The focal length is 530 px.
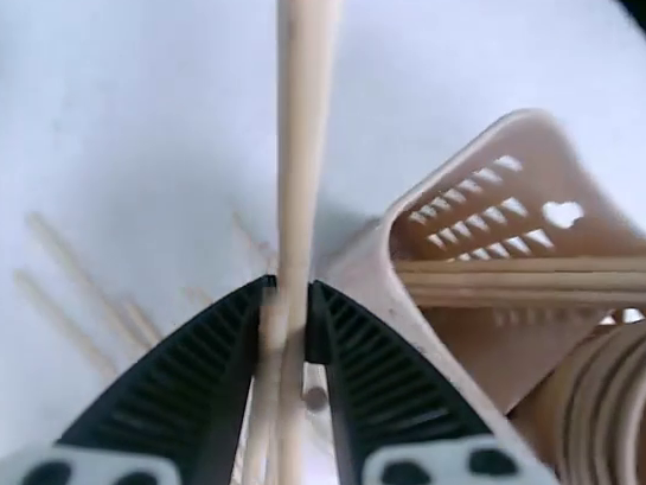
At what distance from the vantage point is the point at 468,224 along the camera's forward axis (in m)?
0.247

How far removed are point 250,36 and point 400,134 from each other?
0.364ft

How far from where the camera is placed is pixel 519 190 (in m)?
0.206

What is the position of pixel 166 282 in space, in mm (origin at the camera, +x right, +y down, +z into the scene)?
(-87, 22, 299)

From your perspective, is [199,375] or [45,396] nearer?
[199,375]

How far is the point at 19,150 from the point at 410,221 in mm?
219

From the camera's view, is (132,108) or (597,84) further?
(597,84)

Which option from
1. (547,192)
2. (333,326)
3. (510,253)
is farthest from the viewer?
(510,253)

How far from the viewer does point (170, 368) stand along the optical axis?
0.334ft

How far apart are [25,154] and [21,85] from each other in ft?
0.133

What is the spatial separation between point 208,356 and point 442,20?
0.318 m

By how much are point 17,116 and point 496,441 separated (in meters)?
0.309

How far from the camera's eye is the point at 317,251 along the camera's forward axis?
316 mm

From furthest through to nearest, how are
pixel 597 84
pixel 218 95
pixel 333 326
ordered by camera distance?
1. pixel 597 84
2. pixel 218 95
3. pixel 333 326

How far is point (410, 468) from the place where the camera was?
77 millimetres

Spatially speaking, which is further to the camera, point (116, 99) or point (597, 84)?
point (597, 84)

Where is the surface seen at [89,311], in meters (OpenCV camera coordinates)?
(-0.126, 0.037, 0.290)

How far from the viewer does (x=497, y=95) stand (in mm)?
353

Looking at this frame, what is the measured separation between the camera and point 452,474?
0.076 m

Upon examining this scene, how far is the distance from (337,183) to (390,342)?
0.220 metres

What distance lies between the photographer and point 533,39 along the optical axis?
0.365 metres

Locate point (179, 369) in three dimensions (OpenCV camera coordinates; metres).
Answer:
(-0.027, 0.024, 0.102)

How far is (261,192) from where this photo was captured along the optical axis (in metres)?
0.315
